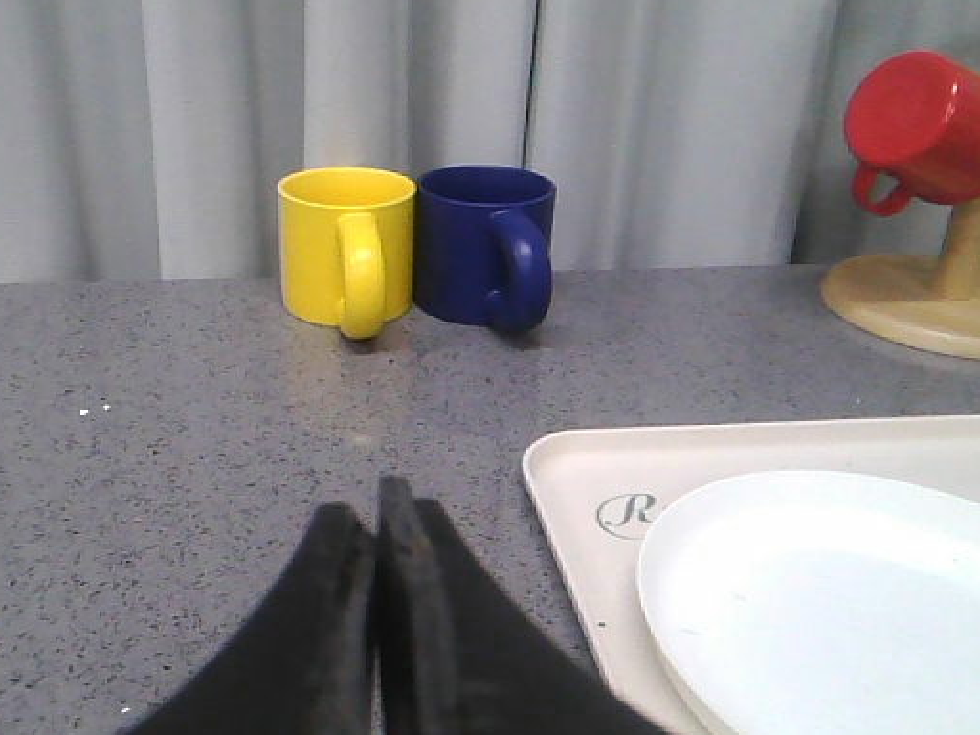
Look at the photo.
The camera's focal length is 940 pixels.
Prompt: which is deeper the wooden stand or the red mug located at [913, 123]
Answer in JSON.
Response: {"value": "wooden stand"}

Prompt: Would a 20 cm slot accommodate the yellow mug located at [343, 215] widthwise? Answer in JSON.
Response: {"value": true}

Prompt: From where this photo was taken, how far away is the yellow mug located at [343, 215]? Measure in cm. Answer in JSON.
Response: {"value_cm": 57}

